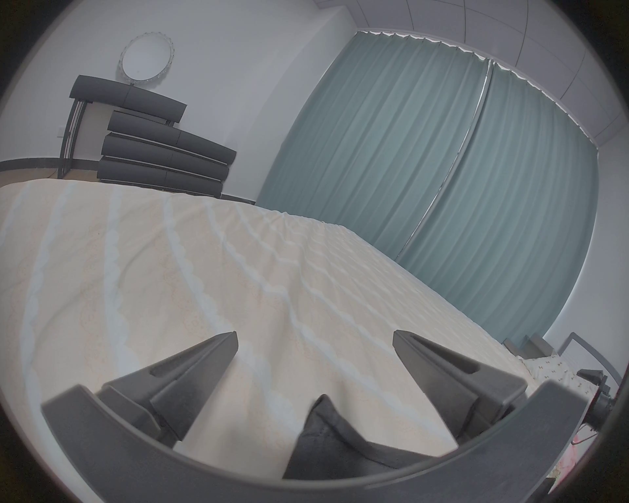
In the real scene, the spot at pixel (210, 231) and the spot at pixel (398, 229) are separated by 1.34 metres, point to point.
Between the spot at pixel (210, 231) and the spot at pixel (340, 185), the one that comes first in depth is the spot at pixel (210, 231).
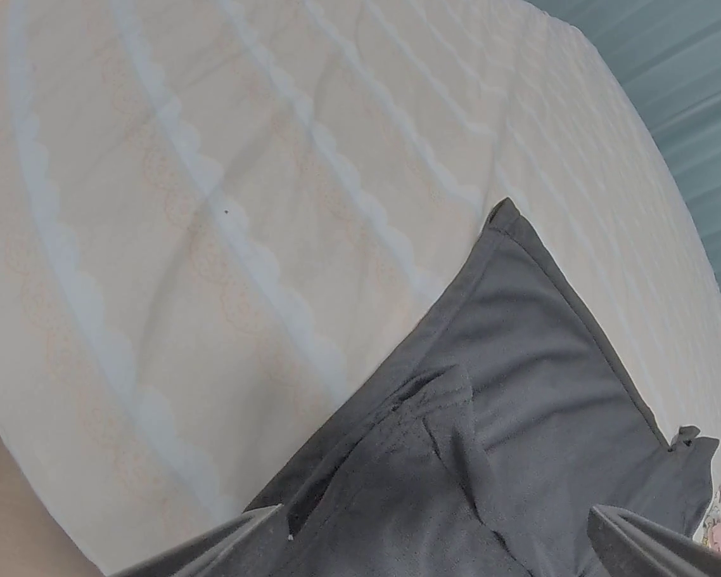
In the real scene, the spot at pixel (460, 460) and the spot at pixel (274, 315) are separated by 0.13 metres, point to point.
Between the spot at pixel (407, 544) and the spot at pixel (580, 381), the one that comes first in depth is the spot at pixel (407, 544).
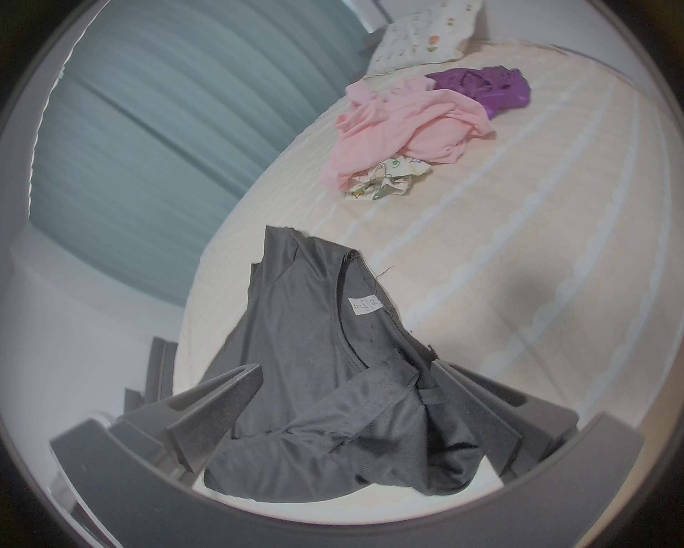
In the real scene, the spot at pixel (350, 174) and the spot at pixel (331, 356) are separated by 0.25 metres, point to point.
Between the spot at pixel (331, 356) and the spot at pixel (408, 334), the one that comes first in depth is the spot at pixel (408, 334).
